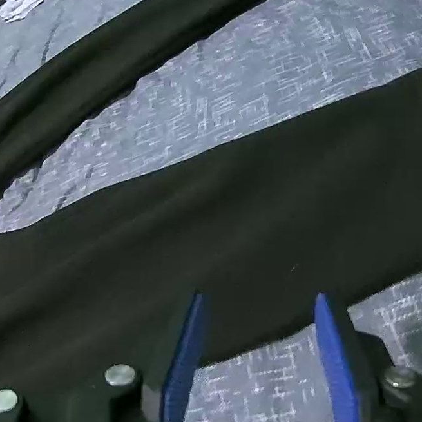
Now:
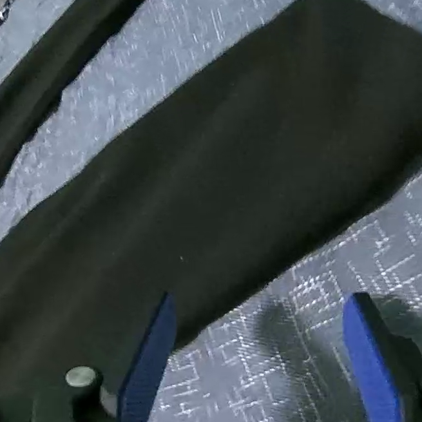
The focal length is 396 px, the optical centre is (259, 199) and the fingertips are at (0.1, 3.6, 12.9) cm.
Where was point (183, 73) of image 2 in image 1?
[287, 101]
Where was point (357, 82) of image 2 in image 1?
out of view
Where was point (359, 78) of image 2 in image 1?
out of view
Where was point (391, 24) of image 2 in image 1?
out of view
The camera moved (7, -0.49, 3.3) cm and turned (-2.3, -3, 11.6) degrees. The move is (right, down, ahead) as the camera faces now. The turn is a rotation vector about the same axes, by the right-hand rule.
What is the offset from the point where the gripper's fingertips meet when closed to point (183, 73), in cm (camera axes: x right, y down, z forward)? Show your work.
Same point in image 1: (287, 101)
Lens distortion: small
Corrected for the turn = (287, 101) rotated by (2.3, 3, -11.6) degrees = (286, 78)
Shift in x = 286 − 183 = 103 px
Pixels from centre = 286 − 259 = 27 px
Depth = (focal length × move right − pixels from centre × move ahead) ÷ shift = (396 × 7 − 27 × 3.3) ÷ 103 = (2772 − 89.1) ÷ 103 = 2682.9 ÷ 103 = 26.0 cm
Right of the camera ≈ -5.3 cm
Down from the camera ≈ -8.6 cm
Offset = (right, down, depth) − fingertips = (-5.3, -8.6, 26.0) − (0.1, 3.6, 12.9) = (-5.4, -12.2, 13.1) cm
Is that point where the fingertips would close? no
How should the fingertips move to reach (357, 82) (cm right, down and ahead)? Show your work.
Same point in image 1: out of view, so can't triangulate
Depth ≈ 15.0 cm
Right of the camera ≈ 3.9 cm
Down from the camera ≈ -4.6 cm
Offset = (right, down, depth) − fingertips = (3.9, -4.6, 15.0) − (0.1, 3.6, 12.9) = (3.8, -8.2, 2.1) cm
Is that point where the fingertips would close? no
